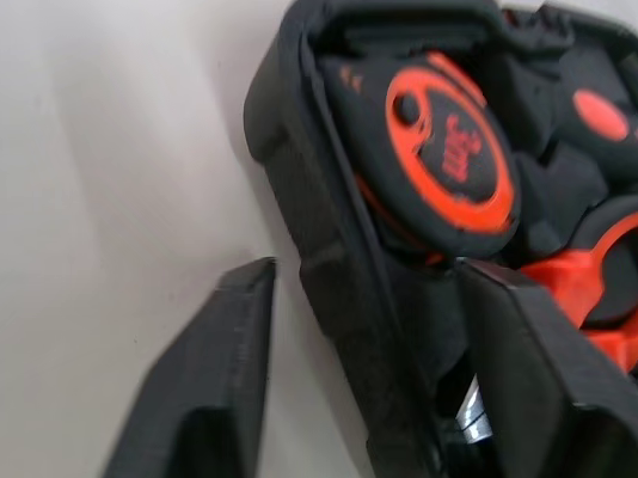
Relative to the camera, the spot at (191, 17) sits at a depth of 12.7 cm.
Relative to the camera, the spot at (413, 426) sits at a depth of 9.1 cm.
Relative to the camera, the spot at (596, 316) sits at a depth of 13.7 cm.
Relative to the camera, the spot at (84, 4) sits at a depth of 11.2 cm.
Relative to the camera, the spot at (381, 294) sits at a depth of 9.3 cm.
Relative to the camera, the spot at (336, 189) sits at a depth of 9.8 cm.
The distance of the spot at (413, 426) from the spot at (49, 298) is about 7.4 cm.
In this image, the depth of the spot at (49, 298) is roughly 9.0 cm.
